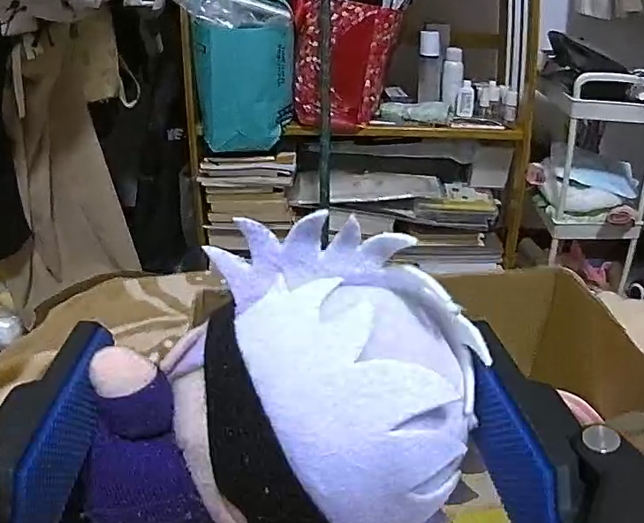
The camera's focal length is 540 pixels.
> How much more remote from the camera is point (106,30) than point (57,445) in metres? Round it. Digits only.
0.86
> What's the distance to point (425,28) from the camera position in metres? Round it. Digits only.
1.05
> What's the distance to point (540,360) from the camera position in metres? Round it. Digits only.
0.37
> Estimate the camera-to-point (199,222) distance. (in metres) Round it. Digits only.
1.14
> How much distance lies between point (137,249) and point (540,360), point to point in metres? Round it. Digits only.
0.93
